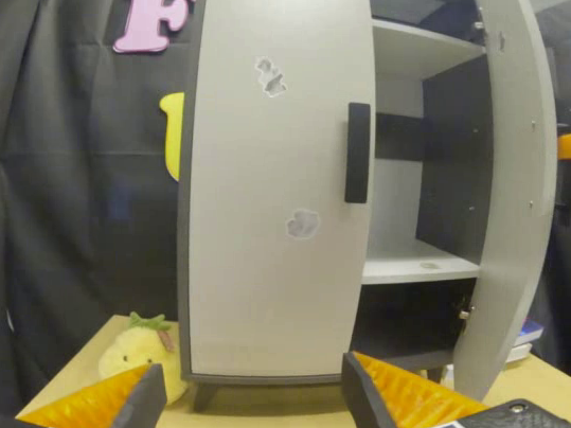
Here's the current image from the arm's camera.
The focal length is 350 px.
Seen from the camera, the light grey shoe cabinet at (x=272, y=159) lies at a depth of 483 millimetres.
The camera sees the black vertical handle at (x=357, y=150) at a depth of 452 millimetres.
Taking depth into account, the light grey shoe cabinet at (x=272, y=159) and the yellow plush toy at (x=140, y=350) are 500 millimetres apart.
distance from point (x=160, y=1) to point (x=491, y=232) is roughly 1206 millimetres
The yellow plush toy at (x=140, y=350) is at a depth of 593 millimetres.
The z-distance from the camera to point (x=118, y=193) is 942 millimetres.
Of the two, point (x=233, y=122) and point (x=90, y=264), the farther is point (x=90, y=264).
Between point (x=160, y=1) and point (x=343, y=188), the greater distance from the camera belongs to point (x=160, y=1).
